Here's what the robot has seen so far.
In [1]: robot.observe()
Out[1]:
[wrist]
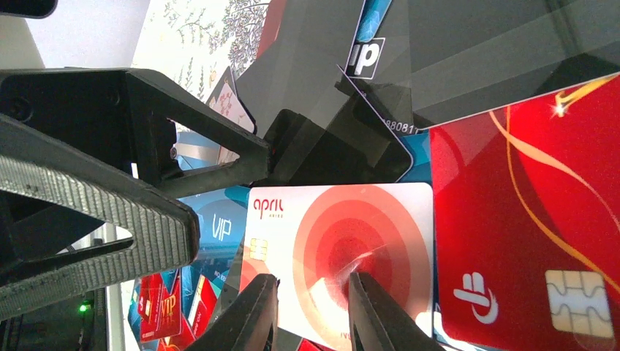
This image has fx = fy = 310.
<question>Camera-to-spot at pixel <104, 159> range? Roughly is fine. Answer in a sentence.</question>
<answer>The camera is 0.14 m from the spot at pixel <104, 159>.</answer>
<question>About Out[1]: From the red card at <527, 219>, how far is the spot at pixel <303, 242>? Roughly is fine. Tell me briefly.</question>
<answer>Approximately 0.07 m.</answer>
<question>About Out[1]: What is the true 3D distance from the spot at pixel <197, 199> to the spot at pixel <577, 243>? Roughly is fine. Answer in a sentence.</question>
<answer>It comes to 0.18 m.</answer>
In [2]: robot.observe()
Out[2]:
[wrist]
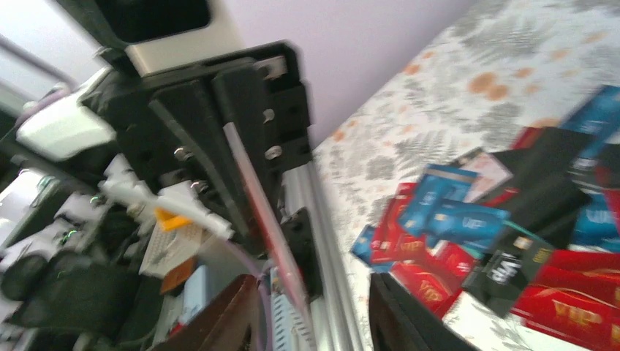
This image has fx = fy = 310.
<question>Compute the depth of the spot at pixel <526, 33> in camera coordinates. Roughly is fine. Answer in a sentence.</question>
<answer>The spot at pixel <526, 33> sits about 0.47 m away.</answer>
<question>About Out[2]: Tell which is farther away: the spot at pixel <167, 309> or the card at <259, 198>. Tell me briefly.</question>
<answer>The spot at pixel <167, 309>.</answer>
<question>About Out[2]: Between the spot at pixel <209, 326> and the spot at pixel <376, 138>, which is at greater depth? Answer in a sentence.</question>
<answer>The spot at pixel <376, 138> is the farther one.</answer>
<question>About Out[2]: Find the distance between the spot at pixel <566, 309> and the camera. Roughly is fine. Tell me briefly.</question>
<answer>0.27 m.</answer>
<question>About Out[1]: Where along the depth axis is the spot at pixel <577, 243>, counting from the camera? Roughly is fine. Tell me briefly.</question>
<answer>Approximately 0.06 m.</answer>
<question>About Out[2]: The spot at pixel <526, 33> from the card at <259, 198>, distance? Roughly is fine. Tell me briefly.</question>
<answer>approx 0.55 m</answer>
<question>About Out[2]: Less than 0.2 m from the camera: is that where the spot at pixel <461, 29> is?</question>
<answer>nope</answer>
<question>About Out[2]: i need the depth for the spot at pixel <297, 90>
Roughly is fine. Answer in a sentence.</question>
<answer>I'd estimate 0.18 m.</answer>
